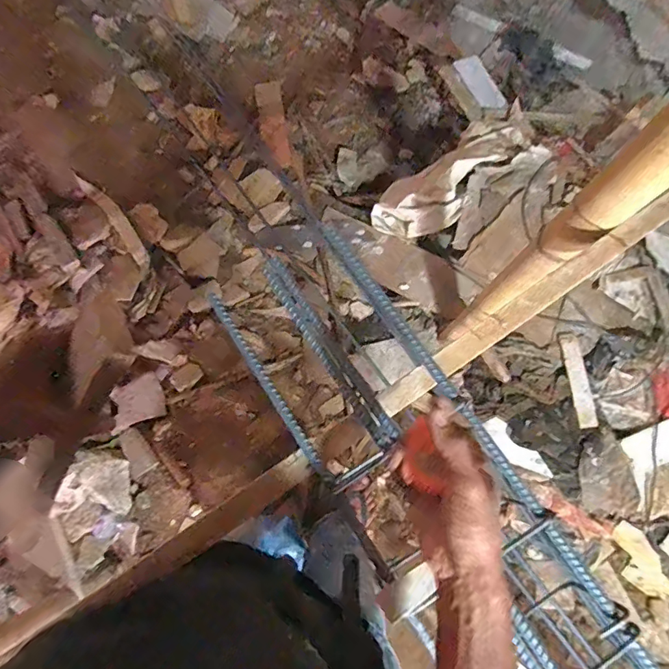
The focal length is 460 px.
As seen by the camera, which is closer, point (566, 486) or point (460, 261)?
point (566, 486)

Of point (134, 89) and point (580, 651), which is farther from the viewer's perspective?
point (134, 89)

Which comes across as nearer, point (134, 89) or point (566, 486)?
point (566, 486)

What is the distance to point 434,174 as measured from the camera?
58.44 inches

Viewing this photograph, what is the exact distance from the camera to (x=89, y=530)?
125.5 centimetres

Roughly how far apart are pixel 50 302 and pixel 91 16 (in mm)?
1115

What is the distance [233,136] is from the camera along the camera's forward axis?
1682 mm

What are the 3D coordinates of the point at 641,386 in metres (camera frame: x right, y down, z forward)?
(0.851, 0.143, 1.275)

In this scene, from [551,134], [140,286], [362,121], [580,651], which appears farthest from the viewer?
[362,121]

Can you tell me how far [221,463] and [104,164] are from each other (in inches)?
44.92

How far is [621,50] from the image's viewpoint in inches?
66.10

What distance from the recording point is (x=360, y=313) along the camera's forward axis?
1.50 m

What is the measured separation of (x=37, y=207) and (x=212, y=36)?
0.93 m

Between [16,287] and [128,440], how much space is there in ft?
1.97

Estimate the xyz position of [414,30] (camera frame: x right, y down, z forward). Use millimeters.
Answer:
(318, -1207, 1823)

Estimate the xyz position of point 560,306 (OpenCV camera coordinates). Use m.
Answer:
(0.651, -0.079, 1.321)

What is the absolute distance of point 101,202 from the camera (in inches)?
61.92

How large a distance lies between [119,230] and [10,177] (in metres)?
0.43

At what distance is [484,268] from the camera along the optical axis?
140.2 cm

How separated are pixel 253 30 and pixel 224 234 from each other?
85.1cm

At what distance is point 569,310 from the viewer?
1320 millimetres

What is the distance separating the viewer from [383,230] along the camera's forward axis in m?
1.51

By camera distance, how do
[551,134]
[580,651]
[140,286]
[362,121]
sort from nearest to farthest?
1. [580,651]
2. [551,134]
3. [140,286]
4. [362,121]
